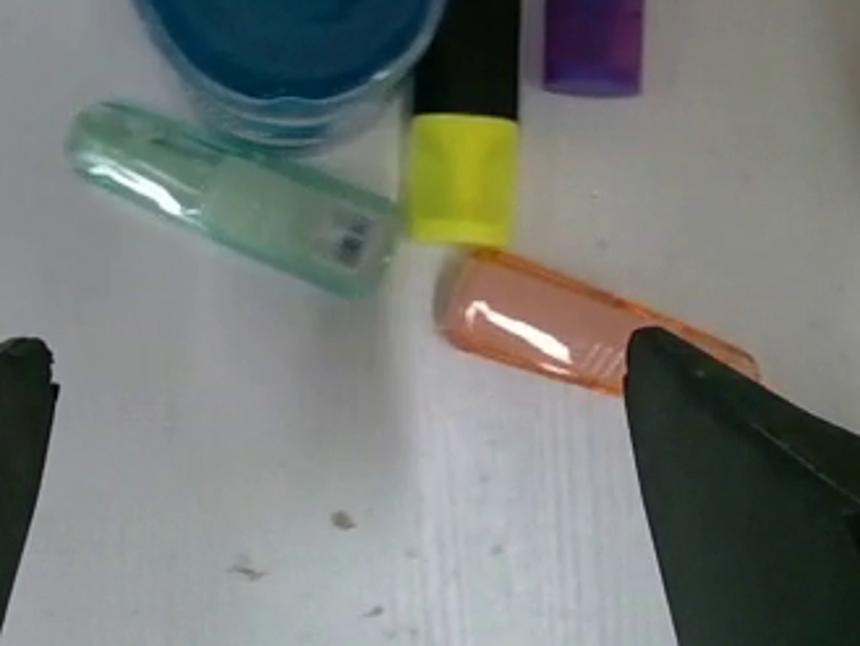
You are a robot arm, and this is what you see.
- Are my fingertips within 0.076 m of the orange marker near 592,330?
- no
